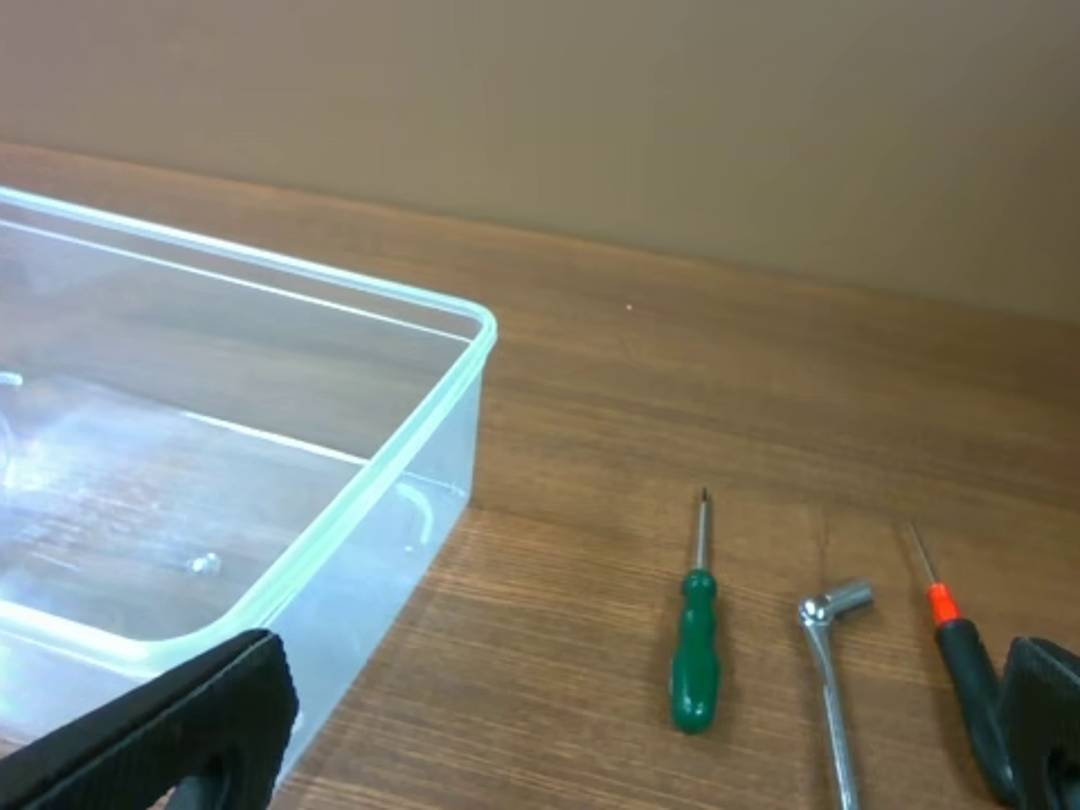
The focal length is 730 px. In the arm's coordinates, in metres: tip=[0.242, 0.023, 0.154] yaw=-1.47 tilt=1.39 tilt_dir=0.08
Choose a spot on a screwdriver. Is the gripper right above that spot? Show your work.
Screwdriver: at (696, 662)
Where the gripper would land: below the image
Offset right in the image ≈ 0.040 m
Offset up in the image ≈ 0.113 m
Image right, in the arm's axes = (cos(yaw), sin(yaw)) = (cos(-1.47), sin(-1.47)) = (0.101, -0.995)
Image up, in the arm's axes = (-sin(yaw), cos(yaw)) = (0.995, 0.101)
Move = offset right × image right + offset up × image up = 0.040 × (0.101, -0.995) + 0.113 × (0.995, 0.101) = (0.116, -0.028) m
Goal = tip + move = (0.242, 0.023) + (0.116, -0.028) = (0.358, -0.005) m
Distance to move = √(0.116² + (-0.028)²) = 0.119 m
Lined up (within 0.02 m)? 0.119 ≥ 0.02, so no
